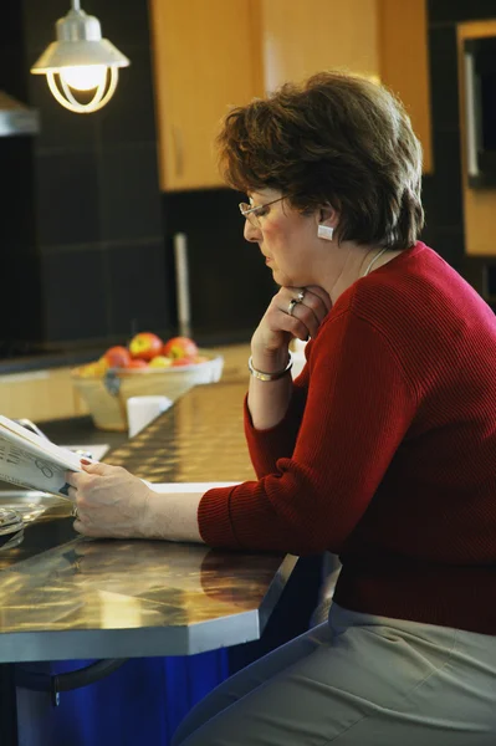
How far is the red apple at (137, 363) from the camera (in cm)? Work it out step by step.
Endpoints: (127, 363), (147, 365)
Real size: about 4.8 cm
Size in pixels = sqrt((147 - 127)^2 + (365 - 363)^2) = 20 px
Focal length: about 1770 px
Distance from the camera = focal length * real size / size in pixels = 1770 * 4.8 / 20 = 424.8 cm
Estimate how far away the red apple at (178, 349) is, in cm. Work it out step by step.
Endpoints: (163, 348), (197, 348)
Real size: about 8.6 cm
Size in pixels = 197 - 163 = 34 px
Distance from the camera = focal length * real size / size in pixels = 1770 * 8.6 / 34 = 447.7 cm
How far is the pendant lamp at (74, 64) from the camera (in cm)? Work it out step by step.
Endpoints: (55, 25), (115, 91)
Real size: about 16.7 cm
Size in pixels = sqrt((115 - 55)^2 + (91 - 25)^2) = 89 px
Distance from the camera = focal length * real size / size in pixels = 1770 * 16.7 / 89 = 332.1 cm
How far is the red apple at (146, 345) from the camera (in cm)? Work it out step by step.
Endpoints: (128, 346), (163, 346)
Real size: about 8.8 cm
Size in pixels = 163 - 128 = 35 px
Distance from the camera = focal length * real size / size in pixels = 1770 * 8.8 / 35 = 445.0 cm
